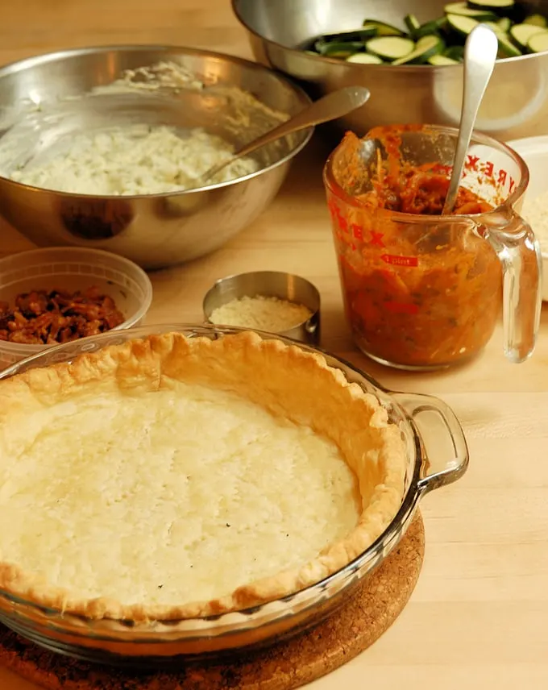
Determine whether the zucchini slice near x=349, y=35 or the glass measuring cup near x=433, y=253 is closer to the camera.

the glass measuring cup

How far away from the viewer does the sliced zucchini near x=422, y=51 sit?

1069 mm

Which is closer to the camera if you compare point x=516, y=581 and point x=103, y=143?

point x=516, y=581

